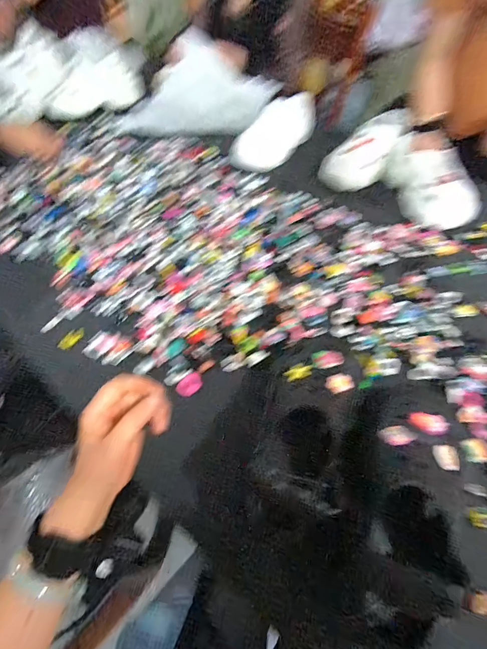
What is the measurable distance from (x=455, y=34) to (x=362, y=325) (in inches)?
25.37

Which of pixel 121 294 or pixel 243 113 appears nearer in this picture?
pixel 121 294

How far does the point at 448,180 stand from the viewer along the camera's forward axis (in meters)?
0.685

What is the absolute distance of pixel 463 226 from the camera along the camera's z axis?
67.4 cm

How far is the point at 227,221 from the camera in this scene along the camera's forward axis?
27.53 inches

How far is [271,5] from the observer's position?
102.9cm

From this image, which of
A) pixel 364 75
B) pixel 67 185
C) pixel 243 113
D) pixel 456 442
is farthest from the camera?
pixel 364 75

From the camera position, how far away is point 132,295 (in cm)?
59.5

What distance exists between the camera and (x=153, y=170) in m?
0.811

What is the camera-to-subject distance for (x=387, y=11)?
68.65 inches

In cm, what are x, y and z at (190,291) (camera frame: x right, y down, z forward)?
(-9.7, -6.0, 59.7)

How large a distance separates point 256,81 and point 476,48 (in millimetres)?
489

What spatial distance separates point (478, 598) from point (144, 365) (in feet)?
1.634

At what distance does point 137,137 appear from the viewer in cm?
87.7

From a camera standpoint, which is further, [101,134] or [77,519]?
[101,134]

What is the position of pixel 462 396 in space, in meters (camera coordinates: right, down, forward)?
(0.321, 0.105, 0.482)

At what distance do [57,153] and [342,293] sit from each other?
0.827 metres

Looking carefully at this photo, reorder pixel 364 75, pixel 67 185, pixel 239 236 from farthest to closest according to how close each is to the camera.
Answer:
pixel 364 75
pixel 67 185
pixel 239 236

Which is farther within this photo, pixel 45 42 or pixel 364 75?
pixel 364 75

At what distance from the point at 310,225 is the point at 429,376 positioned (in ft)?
1.262

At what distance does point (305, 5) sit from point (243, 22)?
7.81 inches

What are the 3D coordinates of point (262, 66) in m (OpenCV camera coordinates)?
(0.063, -0.869, 1.108)

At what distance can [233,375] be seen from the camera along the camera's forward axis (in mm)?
514
